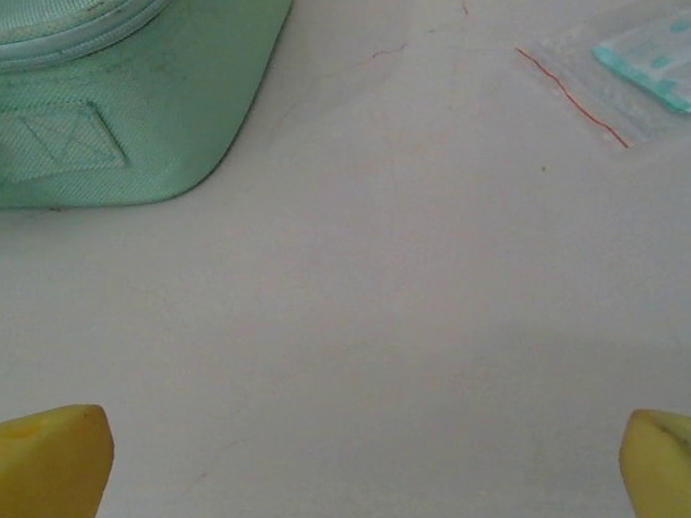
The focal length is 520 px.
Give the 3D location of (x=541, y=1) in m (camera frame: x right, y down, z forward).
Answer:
(0.115, -0.152, 0.298)

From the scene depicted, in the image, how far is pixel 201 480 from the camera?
0.165 meters

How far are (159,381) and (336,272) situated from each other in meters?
0.076

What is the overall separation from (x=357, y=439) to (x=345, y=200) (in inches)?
4.11

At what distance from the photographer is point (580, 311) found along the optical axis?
17.6 centimetres

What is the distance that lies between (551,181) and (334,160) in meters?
0.097

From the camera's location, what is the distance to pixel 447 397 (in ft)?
0.546

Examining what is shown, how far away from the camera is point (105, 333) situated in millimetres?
207

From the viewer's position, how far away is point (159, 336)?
0.660 ft

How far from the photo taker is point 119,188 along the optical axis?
0.779 feet

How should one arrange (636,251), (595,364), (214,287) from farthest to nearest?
(214,287) > (636,251) > (595,364)

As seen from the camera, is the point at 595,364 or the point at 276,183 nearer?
the point at 595,364

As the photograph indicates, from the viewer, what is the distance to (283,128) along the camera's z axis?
0.875 feet

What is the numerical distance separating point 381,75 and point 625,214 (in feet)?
0.482

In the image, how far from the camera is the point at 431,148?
9.38 inches

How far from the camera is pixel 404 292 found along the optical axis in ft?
0.635

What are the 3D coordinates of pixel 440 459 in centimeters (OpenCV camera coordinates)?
(2.9, 6.0, 15.6)

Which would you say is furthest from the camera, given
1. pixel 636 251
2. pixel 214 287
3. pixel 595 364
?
pixel 214 287

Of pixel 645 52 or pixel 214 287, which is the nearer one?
pixel 214 287

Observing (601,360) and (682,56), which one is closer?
(601,360)

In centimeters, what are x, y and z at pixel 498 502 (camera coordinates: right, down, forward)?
(4.3, 6.9, 14.5)

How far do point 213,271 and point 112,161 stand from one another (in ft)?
0.217

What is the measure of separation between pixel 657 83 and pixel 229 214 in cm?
20.6
